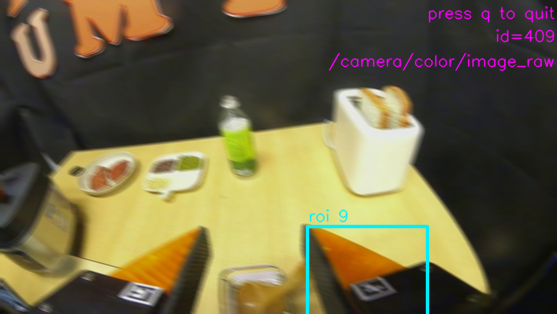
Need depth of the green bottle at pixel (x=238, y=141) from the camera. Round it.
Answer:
47 cm
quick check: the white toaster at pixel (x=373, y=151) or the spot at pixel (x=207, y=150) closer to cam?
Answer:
The white toaster at pixel (x=373, y=151)
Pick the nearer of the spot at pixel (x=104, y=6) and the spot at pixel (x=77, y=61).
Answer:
The spot at pixel (x=104, y=6)
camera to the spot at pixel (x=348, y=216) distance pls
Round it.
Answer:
42 cm
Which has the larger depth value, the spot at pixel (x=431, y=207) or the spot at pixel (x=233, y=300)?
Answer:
The spot at pixel (x=431, y=207)
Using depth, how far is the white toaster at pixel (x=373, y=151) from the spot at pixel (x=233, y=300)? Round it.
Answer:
34 cm
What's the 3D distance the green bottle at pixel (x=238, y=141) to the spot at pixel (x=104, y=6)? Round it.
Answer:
63 cm
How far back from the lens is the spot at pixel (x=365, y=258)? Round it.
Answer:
11 cm
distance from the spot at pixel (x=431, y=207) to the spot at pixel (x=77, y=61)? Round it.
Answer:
109 cm
